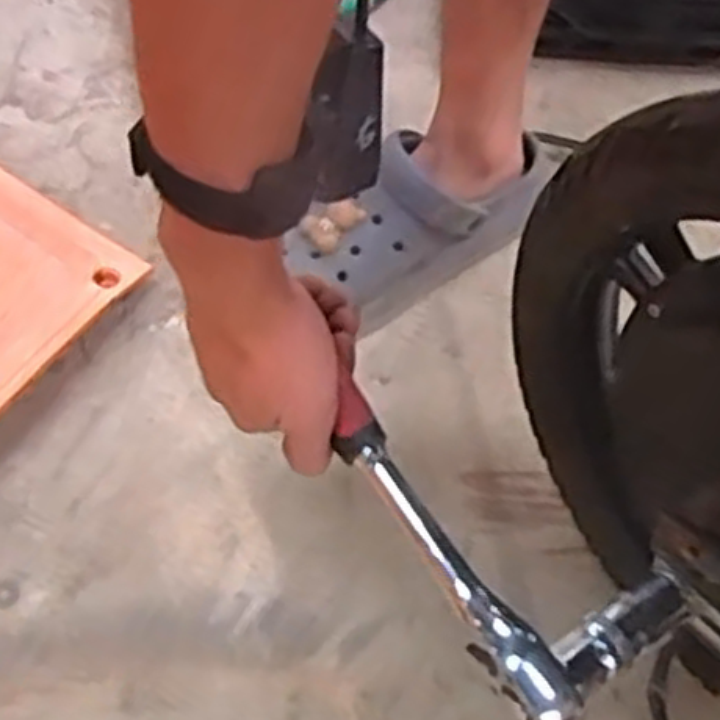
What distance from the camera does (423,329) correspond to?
0.78 meters

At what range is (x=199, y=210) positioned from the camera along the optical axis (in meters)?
0.39

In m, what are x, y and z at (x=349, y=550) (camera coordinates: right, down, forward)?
(-0.007, 0.121, 0.678)

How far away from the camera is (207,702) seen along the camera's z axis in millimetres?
632

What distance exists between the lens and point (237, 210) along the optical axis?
1.277 feet

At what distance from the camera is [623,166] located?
46.5 centimetres

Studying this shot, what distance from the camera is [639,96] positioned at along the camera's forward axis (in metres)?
0.89

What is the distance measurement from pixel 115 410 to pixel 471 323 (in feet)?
0.87

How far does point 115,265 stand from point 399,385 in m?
0.22

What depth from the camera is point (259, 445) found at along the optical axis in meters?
0.71

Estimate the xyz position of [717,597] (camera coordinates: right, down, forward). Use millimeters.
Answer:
(152, 101, 459)

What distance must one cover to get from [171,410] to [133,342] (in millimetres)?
63

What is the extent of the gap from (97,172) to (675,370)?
488mm

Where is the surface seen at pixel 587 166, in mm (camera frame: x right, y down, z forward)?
(104, -89, 486)

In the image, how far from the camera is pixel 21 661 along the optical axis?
0.64m

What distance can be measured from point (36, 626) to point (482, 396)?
333 mm

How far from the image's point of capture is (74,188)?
0.81 metres
